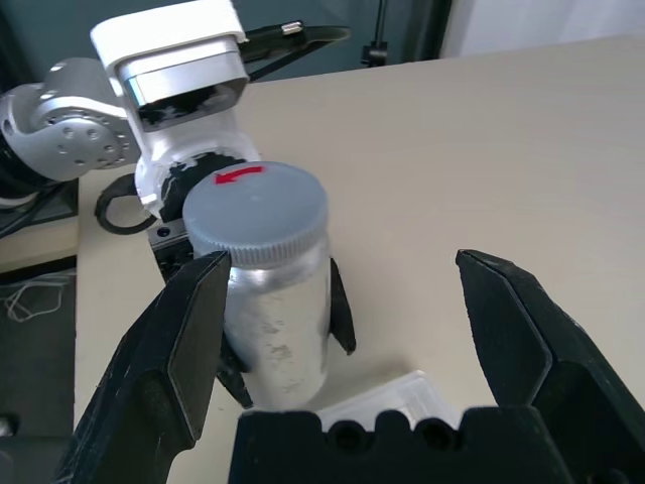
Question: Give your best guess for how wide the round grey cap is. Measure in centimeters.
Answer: About 5.0 centimeters.

